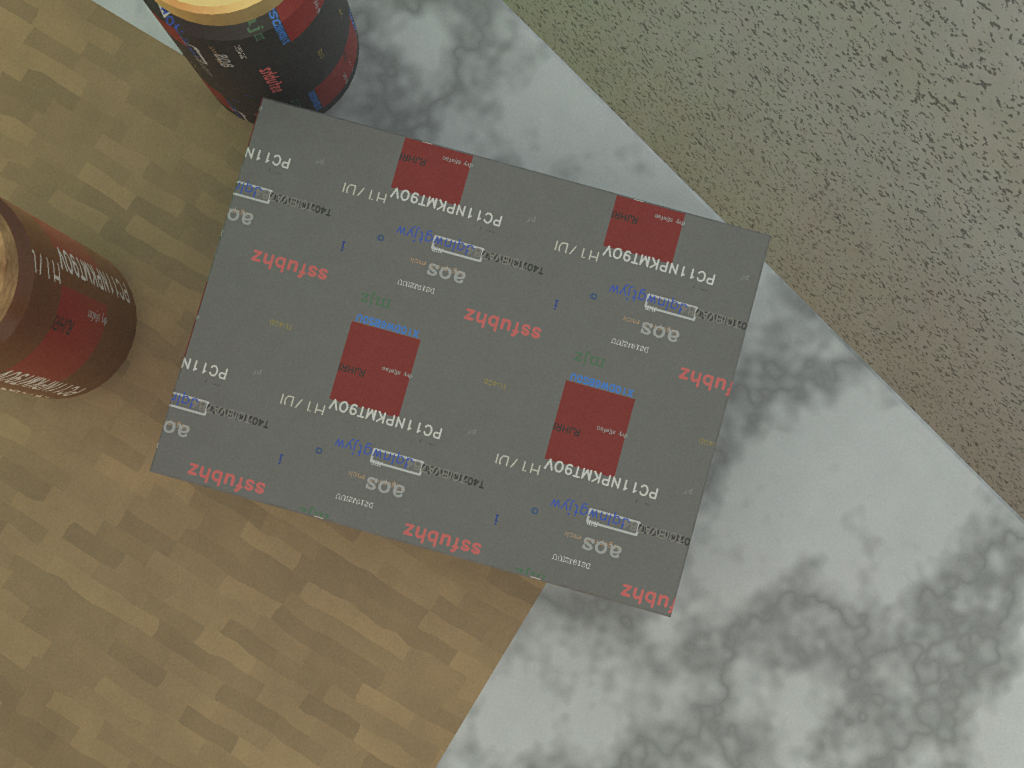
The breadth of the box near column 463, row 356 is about 21.2cm.
